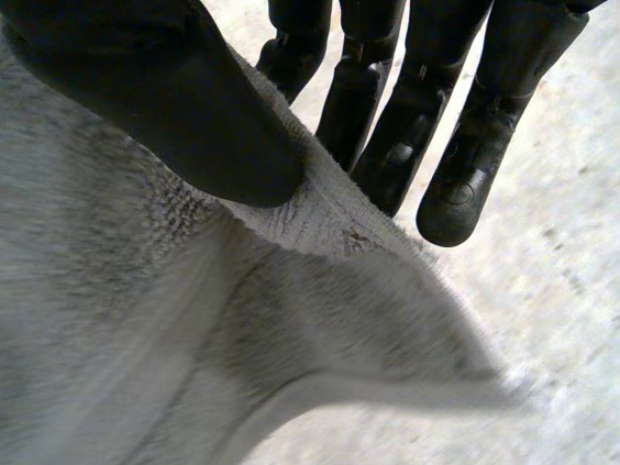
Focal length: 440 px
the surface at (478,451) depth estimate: 53.3 cm
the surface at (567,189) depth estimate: 64.7 cm
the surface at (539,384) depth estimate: 56.4 cm
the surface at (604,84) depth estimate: 70.4 cm
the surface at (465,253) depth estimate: 60.7 cm
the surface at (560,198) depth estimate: 64.2 cm
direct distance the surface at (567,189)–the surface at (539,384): 29.0 cm
